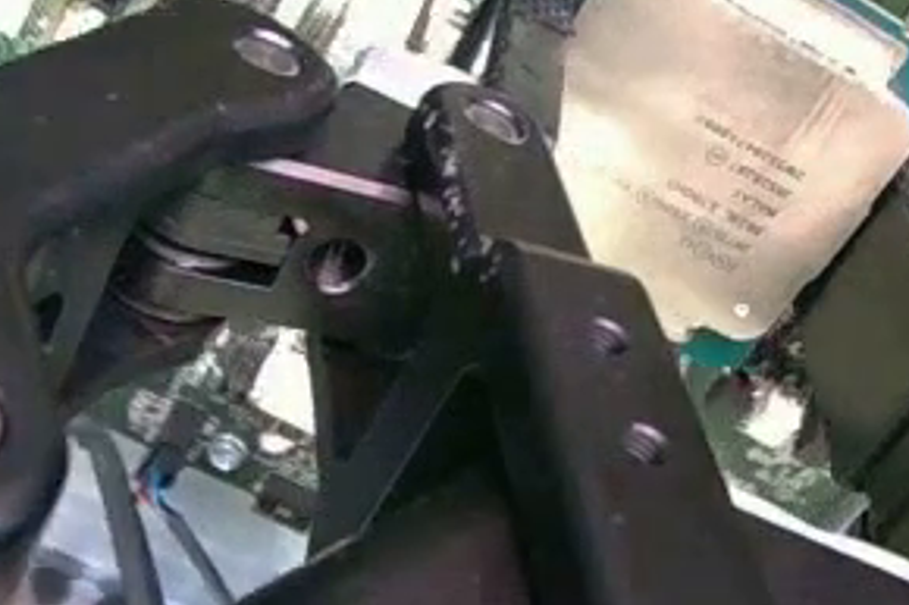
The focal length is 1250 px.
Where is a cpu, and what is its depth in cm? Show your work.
Position in the image: (728, 130)
Edges: (564, 39), (858, 225)
Size in pixels = sqrt((858 - 564)^2 + (225 - 39)^2) = 348 px
True size: about 4.3 cm
Depth = focal length * true size / size in pixels = 1250 * 4.3 / 348 = 15.4 cm
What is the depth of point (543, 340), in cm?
8.5
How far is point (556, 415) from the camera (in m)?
0.079
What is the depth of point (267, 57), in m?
0.107
